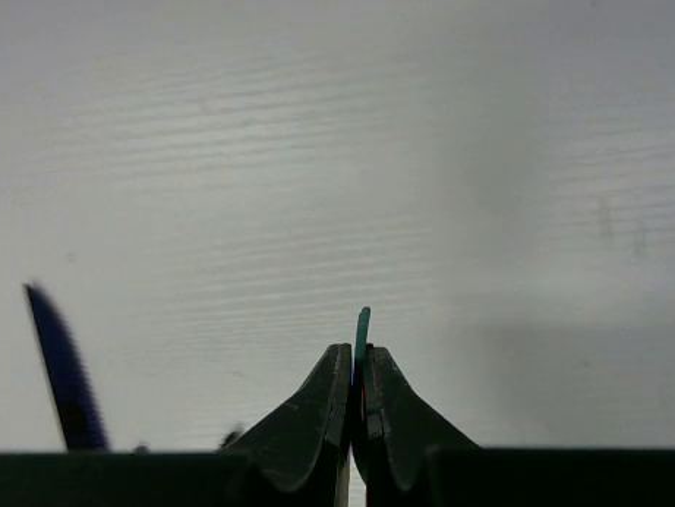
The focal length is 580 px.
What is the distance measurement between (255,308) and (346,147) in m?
0.07

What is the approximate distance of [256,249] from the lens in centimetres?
21.4

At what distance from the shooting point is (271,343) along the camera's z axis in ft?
0.72

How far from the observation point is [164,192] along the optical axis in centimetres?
22.1

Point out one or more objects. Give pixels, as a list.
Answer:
- teal utensil (362, 321)

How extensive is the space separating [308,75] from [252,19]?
1.09 inches

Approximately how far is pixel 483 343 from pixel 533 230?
1.65 inches

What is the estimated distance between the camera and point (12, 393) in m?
0.26

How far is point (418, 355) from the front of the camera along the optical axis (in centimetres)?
20.4

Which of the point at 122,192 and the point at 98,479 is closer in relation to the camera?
the point at 98,479

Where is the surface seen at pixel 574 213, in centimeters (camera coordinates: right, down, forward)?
(7.6, -1.3, 18.3)

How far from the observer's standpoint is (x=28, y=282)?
9.63 inches

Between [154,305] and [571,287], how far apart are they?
0.16m

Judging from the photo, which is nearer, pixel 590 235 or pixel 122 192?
pixel 590 235

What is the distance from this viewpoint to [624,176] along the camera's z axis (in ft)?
0.58

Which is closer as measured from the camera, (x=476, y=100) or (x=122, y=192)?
(x=476, y=100)

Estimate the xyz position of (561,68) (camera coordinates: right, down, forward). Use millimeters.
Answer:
(69, -57, 178)

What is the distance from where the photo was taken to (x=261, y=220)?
212 millimetres
